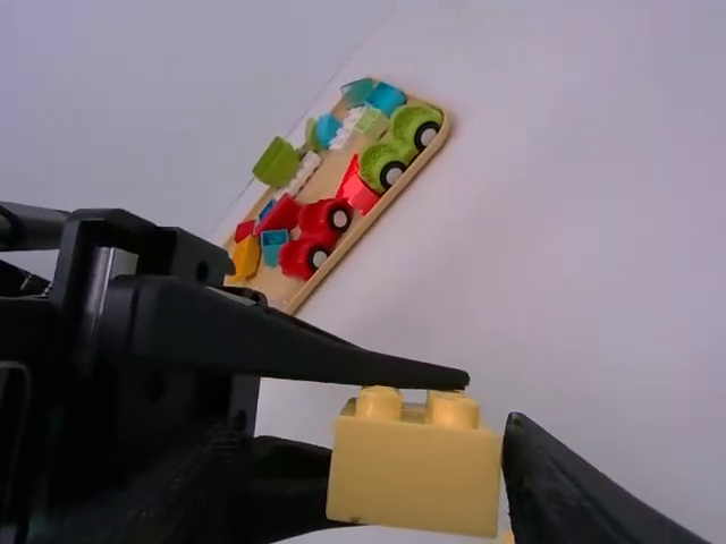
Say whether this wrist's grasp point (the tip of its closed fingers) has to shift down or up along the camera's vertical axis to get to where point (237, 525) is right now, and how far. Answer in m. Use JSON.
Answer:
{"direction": "down", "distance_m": 0.019}

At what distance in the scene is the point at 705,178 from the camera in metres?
0.24

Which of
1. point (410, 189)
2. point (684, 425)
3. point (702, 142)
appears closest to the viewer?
point (684, 425)

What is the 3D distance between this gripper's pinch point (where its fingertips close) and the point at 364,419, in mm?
8

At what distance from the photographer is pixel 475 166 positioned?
1.241 feet

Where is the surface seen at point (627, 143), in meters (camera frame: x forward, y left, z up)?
(0.284, -0.170, 0.086)

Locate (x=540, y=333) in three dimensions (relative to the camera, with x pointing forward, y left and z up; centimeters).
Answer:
(26.3, -10.5, -3.4)

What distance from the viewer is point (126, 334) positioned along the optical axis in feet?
0.33

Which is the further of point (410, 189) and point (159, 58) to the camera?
point (159, 58)

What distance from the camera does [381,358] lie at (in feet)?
0.35

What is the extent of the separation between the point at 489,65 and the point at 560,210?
0.715ft

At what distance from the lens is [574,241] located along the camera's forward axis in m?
0.28

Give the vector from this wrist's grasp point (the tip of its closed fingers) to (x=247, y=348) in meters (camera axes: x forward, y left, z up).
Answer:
(0.006, 0.027, 0.019)

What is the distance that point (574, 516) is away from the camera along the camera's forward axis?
2.47 inches

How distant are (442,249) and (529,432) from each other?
282 mm

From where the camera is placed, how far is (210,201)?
2.569ft

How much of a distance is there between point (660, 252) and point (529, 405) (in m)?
0.11

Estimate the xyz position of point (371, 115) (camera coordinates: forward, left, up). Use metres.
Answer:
(0.510, -0.008, 0.186)

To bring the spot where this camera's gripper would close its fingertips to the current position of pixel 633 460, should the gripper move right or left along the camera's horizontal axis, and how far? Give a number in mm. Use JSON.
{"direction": "right", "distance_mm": 122}

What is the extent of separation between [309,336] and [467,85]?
0.41 m

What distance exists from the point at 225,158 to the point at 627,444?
0.71 metres

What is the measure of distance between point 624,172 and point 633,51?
0.11 meters

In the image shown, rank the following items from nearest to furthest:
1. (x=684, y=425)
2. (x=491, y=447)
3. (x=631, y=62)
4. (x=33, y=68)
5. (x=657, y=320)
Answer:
(x=491, y=447), (x=684, y=425), (x=657, y=320), (x=631, y=62), (x=33, y=68)

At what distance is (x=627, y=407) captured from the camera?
213 millimetres

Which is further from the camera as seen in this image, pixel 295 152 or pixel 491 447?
pixel 295 152

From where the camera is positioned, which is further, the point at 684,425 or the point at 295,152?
the point at 295,152

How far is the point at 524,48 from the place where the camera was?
410 mm
